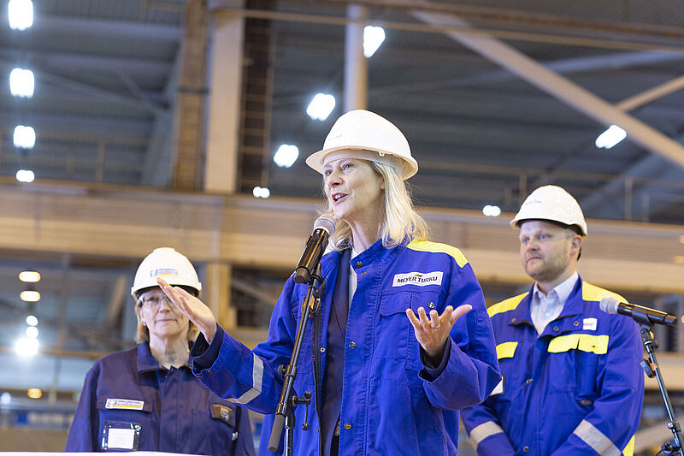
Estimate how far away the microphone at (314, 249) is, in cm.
263.5
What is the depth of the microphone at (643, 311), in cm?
309.6
